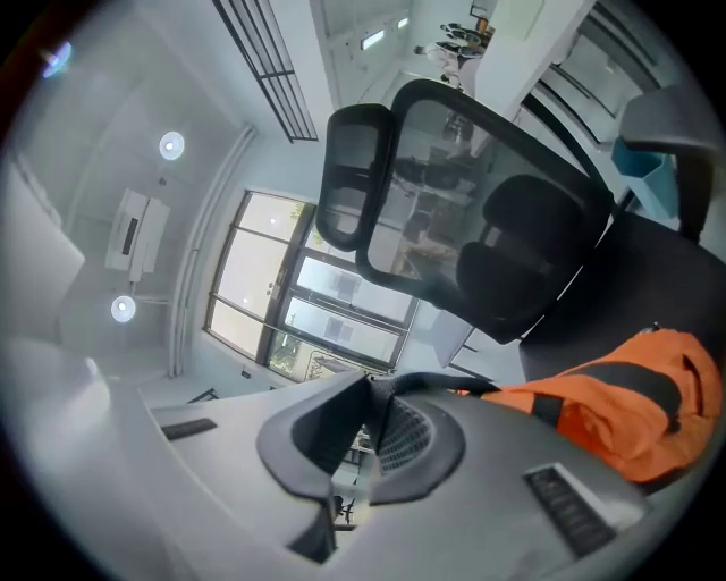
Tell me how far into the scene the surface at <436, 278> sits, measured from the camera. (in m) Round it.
0.4 metres.
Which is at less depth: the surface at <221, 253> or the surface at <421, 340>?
The surface at <421, 340>.
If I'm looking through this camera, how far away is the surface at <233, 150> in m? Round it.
2.6 metres.
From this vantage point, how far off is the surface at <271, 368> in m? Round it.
3.2 metres.
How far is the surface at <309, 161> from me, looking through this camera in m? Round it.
3.0 metres.
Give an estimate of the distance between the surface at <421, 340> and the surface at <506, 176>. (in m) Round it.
2.9 metres.
